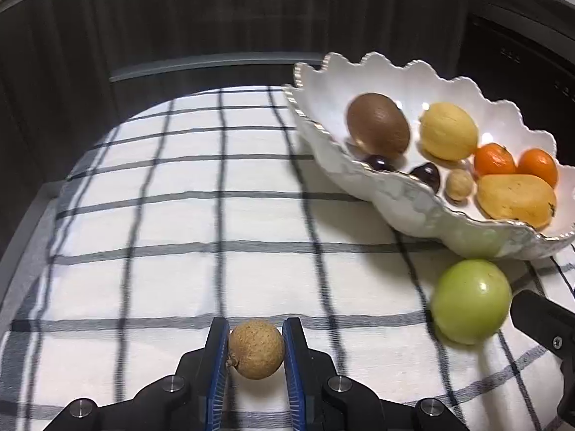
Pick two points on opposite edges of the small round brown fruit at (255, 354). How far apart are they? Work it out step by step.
True size: about 2.3 cm
Endpoints: (255, 379), (256, 319)
Size in pixels = sqrt((256 - 255)^2 + (379 - 319)^2) = 60 px
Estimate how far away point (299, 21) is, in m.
0.603
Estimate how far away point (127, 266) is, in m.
0.182
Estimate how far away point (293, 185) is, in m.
0.232
